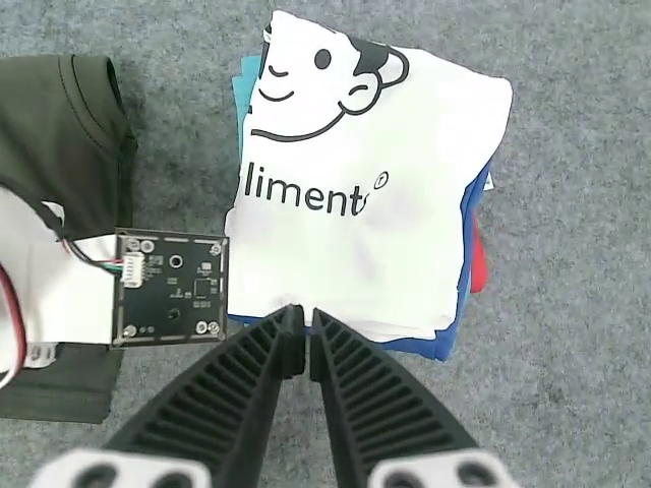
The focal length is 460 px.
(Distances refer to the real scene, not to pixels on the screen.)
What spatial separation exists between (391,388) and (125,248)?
105 mm

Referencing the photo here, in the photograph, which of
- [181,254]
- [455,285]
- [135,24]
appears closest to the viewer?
[181,254]

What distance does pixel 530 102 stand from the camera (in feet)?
1.222

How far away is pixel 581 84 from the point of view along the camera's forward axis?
387mm

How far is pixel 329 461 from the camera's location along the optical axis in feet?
0.967

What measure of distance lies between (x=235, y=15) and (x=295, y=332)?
0.278 metres

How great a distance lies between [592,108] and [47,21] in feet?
1.358

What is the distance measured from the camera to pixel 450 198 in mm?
255

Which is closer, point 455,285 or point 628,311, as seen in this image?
point 455,285

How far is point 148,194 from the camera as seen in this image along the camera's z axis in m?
0.293

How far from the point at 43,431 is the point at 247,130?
207 millimetres

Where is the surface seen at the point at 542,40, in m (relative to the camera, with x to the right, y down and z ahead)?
(0.183, -0.166, 0.384)

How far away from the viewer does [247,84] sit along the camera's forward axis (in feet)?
0.916

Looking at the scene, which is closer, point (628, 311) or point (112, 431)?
point (112, 431)

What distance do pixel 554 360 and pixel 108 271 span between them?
1.033ft

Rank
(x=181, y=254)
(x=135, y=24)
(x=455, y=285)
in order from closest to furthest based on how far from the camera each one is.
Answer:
(x=181, y=254) → (x=455, y=285) → (x=135, y=24)

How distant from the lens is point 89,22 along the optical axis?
0.304 meters

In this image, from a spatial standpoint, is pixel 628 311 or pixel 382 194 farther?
pixel 628 311

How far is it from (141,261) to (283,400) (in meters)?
0.169

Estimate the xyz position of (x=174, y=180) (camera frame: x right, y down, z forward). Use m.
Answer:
(-0.095, -0.038, 0.297)

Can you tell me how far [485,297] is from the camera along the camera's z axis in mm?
337

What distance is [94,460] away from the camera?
0.071 m

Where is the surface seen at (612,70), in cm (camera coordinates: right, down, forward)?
(25.0, -14.6, 39.7)
